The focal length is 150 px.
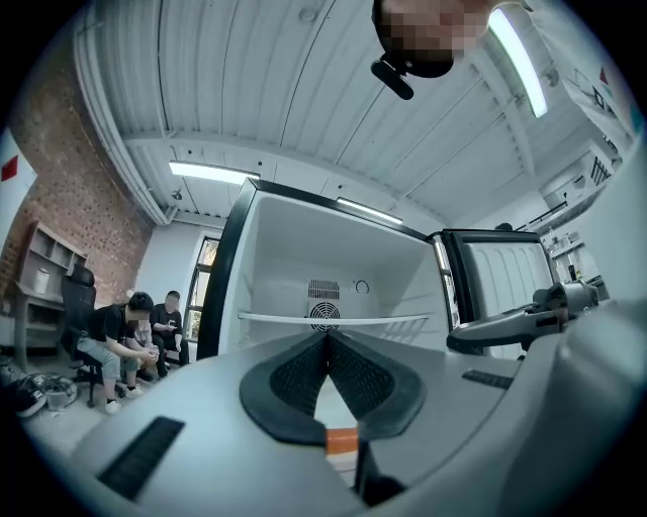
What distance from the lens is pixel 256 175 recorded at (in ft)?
5.030

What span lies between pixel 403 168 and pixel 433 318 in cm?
219.6

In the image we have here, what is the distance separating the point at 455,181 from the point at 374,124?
162.1 cm

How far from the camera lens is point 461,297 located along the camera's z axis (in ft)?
0.774

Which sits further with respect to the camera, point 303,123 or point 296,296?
point 303,123

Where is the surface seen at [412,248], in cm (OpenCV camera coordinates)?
(20.0, -2.0, 31.6)

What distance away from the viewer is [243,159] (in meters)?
1.627

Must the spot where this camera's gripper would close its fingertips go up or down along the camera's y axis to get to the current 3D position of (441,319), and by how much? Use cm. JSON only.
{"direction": "down", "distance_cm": 7.6}

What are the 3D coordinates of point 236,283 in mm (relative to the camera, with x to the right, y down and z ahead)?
(-91, 26, 143)

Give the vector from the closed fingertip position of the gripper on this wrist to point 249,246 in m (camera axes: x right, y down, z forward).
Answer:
(-0.108, -0.068, 0.080)

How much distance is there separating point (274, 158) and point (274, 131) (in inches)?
11.94

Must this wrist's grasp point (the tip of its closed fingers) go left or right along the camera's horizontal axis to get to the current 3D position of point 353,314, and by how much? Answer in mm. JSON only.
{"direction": "right", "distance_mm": 73}

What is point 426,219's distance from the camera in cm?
250.9

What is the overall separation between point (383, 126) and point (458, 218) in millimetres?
2635

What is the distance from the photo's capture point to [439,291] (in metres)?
0.281

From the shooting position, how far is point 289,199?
20.6cm

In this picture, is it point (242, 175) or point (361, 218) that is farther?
point (242, 175)

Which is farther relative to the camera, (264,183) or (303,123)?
(303,123)

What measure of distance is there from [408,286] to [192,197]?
11.042 ft

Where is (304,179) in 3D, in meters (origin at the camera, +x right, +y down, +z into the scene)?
(-0.275, -1.116, 2.007)

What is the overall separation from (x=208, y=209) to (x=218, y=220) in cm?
31.6

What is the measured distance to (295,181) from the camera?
6.683ft

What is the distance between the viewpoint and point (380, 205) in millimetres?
2450

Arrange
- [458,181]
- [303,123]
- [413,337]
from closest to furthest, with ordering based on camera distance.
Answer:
1. [413,337]
2. [303,123]
3. [458,181]

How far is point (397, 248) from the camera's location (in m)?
0.320

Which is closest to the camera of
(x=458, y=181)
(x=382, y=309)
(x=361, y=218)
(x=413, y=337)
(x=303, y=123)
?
(x=361, y=218)

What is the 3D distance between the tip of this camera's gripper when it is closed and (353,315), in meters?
0.323
